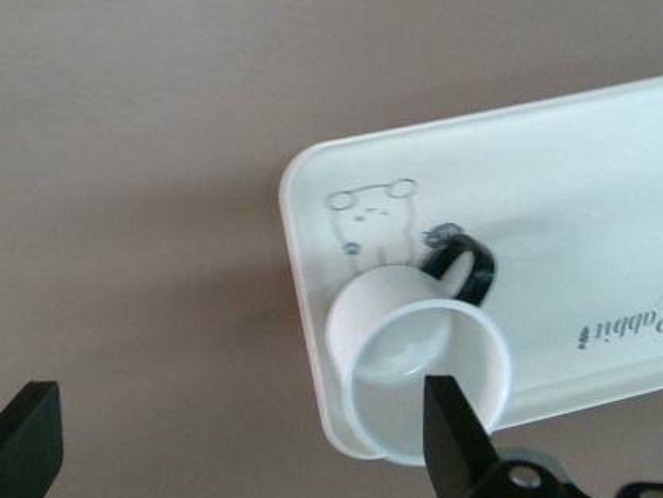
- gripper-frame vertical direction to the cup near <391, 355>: down
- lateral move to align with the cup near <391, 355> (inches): right 3.3
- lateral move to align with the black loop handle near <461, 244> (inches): right 4.9
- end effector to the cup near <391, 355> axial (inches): 9.8
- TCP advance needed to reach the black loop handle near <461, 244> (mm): 235
